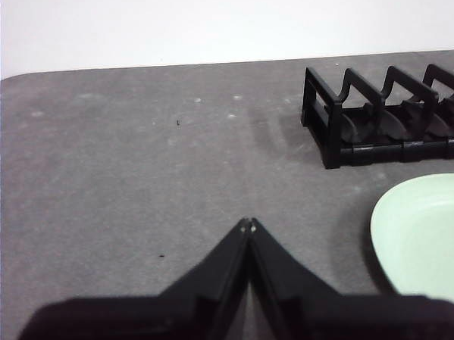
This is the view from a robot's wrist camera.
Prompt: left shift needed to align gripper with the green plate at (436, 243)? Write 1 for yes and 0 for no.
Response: 0

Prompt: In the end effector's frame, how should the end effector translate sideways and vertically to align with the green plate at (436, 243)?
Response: right: 15.1 centimetres and down: 8.9 centimetres

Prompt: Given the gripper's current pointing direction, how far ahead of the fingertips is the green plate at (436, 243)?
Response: approximately 12.3 centimetres

